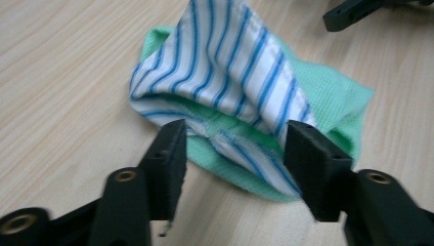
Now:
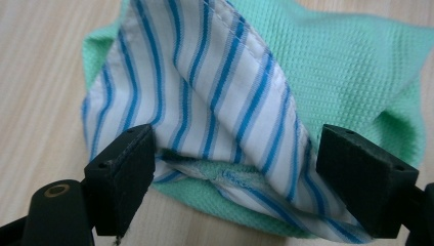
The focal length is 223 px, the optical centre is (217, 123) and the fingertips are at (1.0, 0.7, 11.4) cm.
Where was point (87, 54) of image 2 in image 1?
[149, 39]
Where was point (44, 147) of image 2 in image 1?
[90, 89]
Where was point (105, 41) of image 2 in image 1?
[164, 34]
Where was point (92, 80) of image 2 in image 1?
[148, 54]
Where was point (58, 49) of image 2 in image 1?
[125, 32]
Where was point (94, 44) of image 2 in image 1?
[155, 34]
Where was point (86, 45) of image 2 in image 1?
[150, 33]
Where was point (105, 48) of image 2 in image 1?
[161, 39]
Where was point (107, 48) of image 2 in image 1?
[165, 38]
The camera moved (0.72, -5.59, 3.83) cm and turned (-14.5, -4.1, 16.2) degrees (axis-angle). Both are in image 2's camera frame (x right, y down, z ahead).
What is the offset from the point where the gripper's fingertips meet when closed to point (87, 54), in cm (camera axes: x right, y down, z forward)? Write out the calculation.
Match in image 1: (149, 39)
Lens distortion: small
With the camera's turn undone = (149, 39) rotated by (14.5, 4.1, -16.2) degrees = (127, -6)
Parallax in y = -6 - 54 = -60 px
Pixels from centre = -6 - 123 = -129 px
Depth = (focal length · move down - pixels from centre · move ahead) / parallax = (223 · (-5.59) - (-129) · 3.83) / (-60) = (-1246.57 - (-494.07)) / (-60) = -752.5 / (-60) = 12.5 cm
Right of the camera = (x - centre x) · depth / focal length = (87 - 217) · 12.5 / 223 = -7.3 cm
Down from the camera = (y - centre y) · depth / focal length = (54 - 123) · 12.5 / 223 = -3.9 cm
Offset = (right, down, depth) - fingertips = (-7.3, -3.9, 12.5) - (1.0, 0.7, 11.4) = (-8.3, -4.6, 1.1) cm
Would closing now pinch that exact spot? no
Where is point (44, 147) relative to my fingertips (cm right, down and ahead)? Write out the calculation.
Match in image 1: (90, 89)
Lens distortion: small
With the camera's turn undone = (90, 89) rotated by (14.5, 4.1, -16.2) degrees = (92, 67)
Parallax in y = 67 - 147 = -80 px
Pixels from centre = 67 - 123 = -56 px
Depth = (focal length · move down - pixels from centre · move ahead) / parallax = (223 · (-5.59) - (-56) · 3.83) / (-80) = (-1246.57 - (-214.48)) / (-80) = -1032.09 / (-80) = 12.9 cm
Right of the camera = (x - centre x) · depth / focal length = (44 - 217) · 12.9 / 223 = -10.0 cm
Down from the camera = (y - centre y) · depth / focal length = (147 - 123) · 12.9 / 223 = 1.4 cm
Offset = (right, down, depth) - fingertips = (-10.0, 1.4, 12.9) - (1.0, 0.7, 11.4) = (-11.0, 0.7, 1.5) cm
Would closing now pinch that exact spot? no
